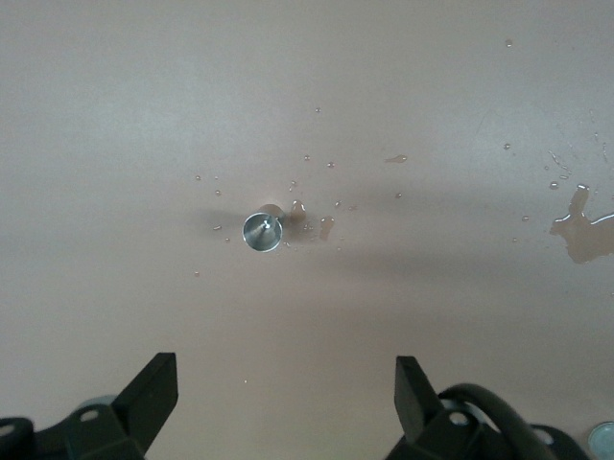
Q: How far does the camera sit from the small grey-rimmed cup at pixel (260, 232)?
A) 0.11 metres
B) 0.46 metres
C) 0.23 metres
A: B
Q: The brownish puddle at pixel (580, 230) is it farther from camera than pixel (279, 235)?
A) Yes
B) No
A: A
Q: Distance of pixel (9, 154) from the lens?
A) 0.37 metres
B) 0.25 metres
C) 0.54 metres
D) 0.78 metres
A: C
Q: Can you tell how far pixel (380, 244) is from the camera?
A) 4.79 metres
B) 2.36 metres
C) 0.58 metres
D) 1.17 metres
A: C
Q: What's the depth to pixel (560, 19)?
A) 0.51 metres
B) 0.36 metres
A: A
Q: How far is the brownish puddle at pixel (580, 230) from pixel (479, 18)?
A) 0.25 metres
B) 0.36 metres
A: B
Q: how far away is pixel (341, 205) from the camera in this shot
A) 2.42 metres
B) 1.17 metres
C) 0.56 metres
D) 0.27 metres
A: C
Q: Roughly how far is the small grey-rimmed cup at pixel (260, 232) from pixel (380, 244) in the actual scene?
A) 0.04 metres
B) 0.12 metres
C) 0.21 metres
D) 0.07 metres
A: C
